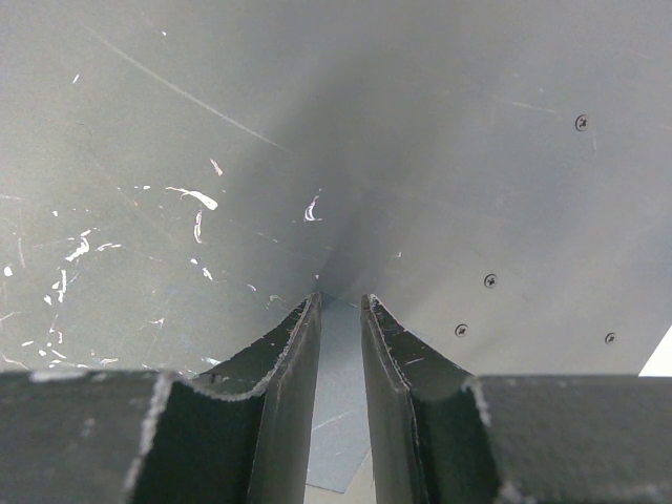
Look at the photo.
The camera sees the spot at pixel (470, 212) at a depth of 145 millimetres.
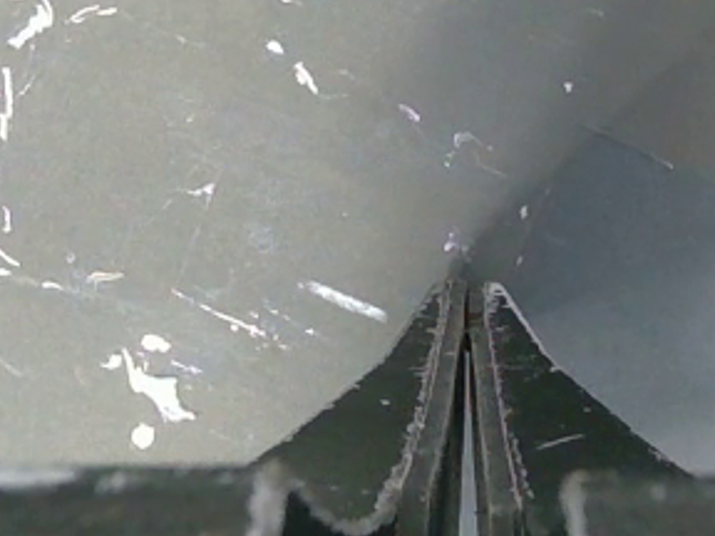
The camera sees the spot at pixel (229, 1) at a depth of 135 millimetres.
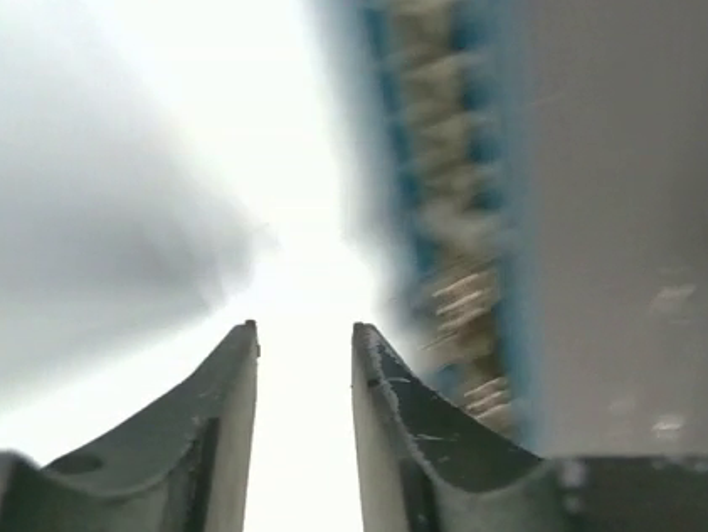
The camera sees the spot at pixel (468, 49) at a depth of 134 millimetres.
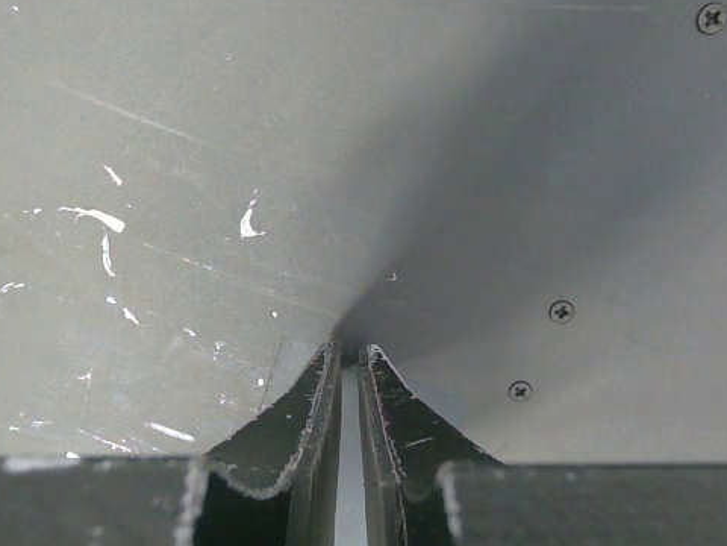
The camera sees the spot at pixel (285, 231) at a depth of 154 millimetres.
